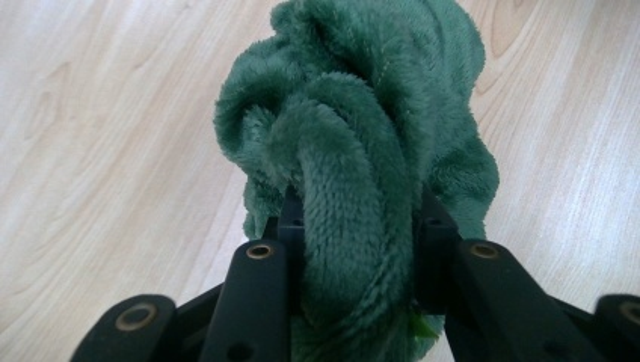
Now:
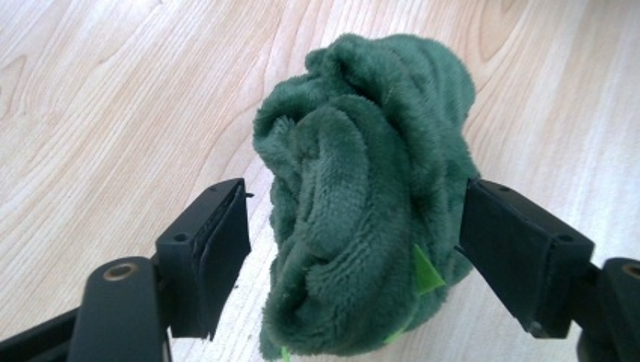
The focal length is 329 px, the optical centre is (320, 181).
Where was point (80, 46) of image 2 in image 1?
[116, 52]
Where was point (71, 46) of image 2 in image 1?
[108, 52]
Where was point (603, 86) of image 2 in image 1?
[609, 79]
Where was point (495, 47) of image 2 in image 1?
[507, 43]
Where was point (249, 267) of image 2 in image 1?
hidden
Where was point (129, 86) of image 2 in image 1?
[164, 89]
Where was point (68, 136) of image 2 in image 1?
[113, 137]
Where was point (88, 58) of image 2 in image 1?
[124, 63]
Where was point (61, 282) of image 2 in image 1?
[119, 267]
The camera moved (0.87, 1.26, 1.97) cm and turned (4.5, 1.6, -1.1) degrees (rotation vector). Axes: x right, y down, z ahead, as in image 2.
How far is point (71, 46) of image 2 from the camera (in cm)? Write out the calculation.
In image 1: (108, 52)
Lens distortion: small
With the camera's turn undone = (108, 52) rotated by (-4.5, -1.6, 1.1) degrees = (103, 75)
Parallax in x = 103 − 71 = 32 px
Pixels from centre = 103 − 320 = -217 px
Depth = (focal length × move right − pixels from centre × move ahead) ÷ parallax = (329 × 0.87 − (-217) × 1.97) ÷ 32 = (286.23 − (-427.49)) ÷ 32 = 713.72 ÷ 32 = 22.3 cm
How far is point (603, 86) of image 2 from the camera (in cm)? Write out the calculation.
In image 1: (609, 79)
Lens distortion: small
With the camera's turn undone = (609, 79) rotated by (-4.5, -1.6, 1.1) degrees = (589, 114)
Parallax in y = 114 − 86 = 28 px
Pixels from centre = 114 − 181 = -67 px
Depth = (focal length × move down − pixels from centre × move ahead) ÷ parallax = (329 × 1.26 − (-67) × 1.97) ÷ 28 = (414.54 − (-131.99)) ÷ 28 = 546.53 ÷ 28 = 19.5 cm
